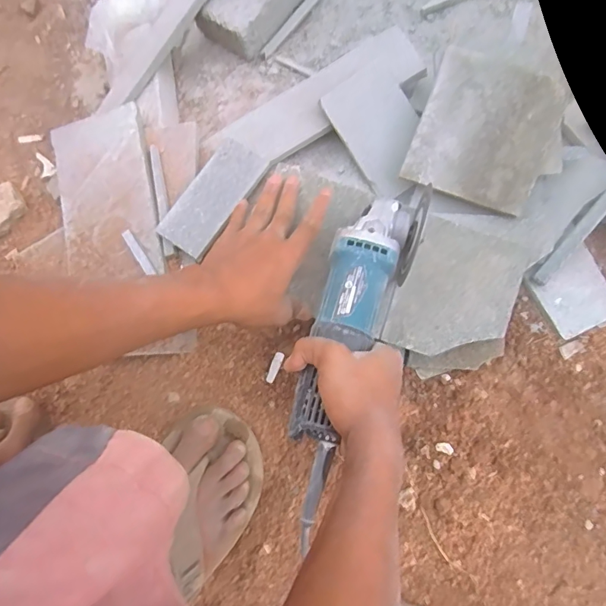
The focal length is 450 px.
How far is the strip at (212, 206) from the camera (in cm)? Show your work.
Opposite edges: (249, 149), (176, 246)
Actual size ≈ 14.9 cm
Size in pixels = sqrt((249 - 176)^2 + (246 - 149)^2) = 121 px
Distance = focal length * actual size / size in pixels = 450 * 14.9 / 121 = 55.4 cm
